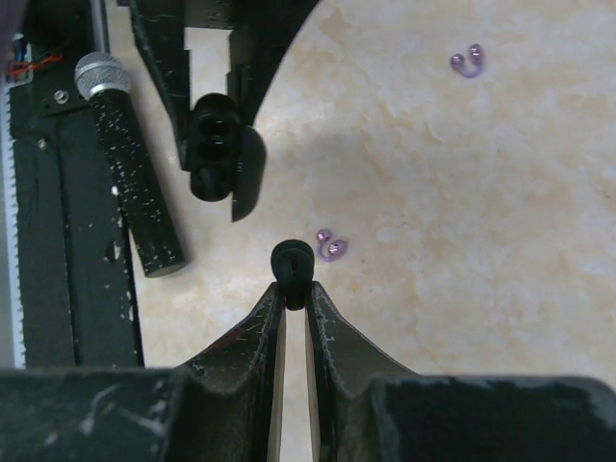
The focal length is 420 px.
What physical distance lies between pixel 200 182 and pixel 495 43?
0.325 metres

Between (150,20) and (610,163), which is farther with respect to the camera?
(610,163)

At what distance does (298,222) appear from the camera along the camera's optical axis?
0.392 m

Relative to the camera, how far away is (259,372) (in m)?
0.077

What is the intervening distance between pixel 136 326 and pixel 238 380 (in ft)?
1.227

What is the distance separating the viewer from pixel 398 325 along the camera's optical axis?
1.196ft

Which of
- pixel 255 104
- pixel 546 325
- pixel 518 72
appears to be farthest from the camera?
pixel 518 72

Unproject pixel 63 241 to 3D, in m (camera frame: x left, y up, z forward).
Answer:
(0.248, -0.010, 0.417)

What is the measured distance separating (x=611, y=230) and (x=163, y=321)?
16.12 inches

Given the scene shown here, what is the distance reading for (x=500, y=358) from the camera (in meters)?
0.349

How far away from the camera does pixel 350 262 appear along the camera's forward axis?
14.93 inches

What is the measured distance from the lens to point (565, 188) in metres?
0.363

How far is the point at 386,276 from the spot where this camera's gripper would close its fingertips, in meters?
0.237

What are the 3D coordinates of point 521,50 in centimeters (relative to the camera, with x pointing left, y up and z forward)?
(-20.0, 16.9, 38.8)

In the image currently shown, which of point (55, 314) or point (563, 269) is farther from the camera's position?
point (55, 314)

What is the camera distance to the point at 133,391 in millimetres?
32

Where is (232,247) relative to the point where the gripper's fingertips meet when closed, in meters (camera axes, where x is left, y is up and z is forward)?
(0.068, 0.005, 0.249)

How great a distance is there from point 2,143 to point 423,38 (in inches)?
17.90

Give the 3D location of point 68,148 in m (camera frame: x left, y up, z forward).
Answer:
(0.252, 0.087, 0.435)

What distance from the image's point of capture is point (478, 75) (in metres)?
0.390

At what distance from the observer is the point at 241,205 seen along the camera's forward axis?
0.231 meters

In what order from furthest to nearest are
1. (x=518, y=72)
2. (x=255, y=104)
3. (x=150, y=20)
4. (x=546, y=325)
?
(x=518, y=72) > (x=546, y=325) > (x=255, y=104) > (x=150, y=20)

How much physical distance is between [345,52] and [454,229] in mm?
204

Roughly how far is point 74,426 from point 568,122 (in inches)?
17.25

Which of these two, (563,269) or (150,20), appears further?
(563,269)

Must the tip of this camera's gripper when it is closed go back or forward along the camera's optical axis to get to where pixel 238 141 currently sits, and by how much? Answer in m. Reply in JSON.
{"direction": "forward", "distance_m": 0.065}

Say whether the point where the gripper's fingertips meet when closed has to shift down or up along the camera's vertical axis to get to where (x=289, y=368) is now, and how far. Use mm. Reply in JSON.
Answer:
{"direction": "down", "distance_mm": 101}
